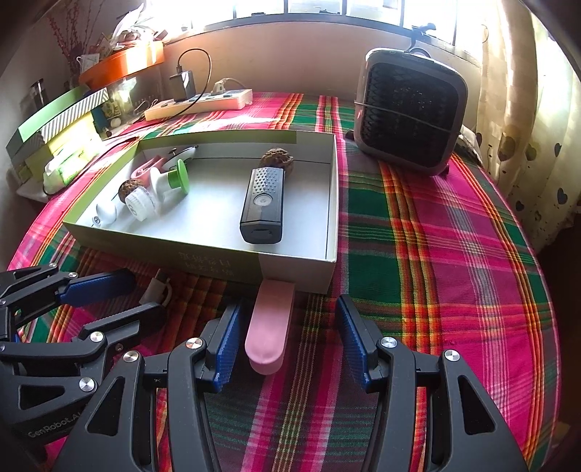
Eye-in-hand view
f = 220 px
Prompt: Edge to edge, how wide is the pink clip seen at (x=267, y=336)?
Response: 18 mm

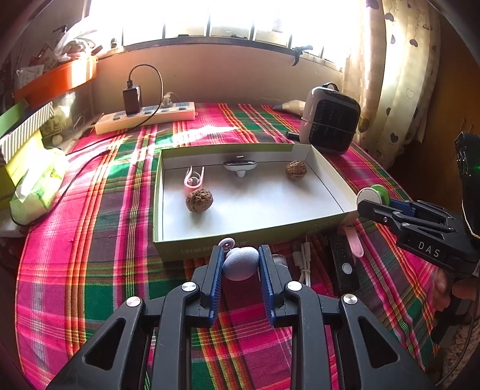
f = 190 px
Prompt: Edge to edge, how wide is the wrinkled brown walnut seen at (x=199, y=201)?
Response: 30 mm

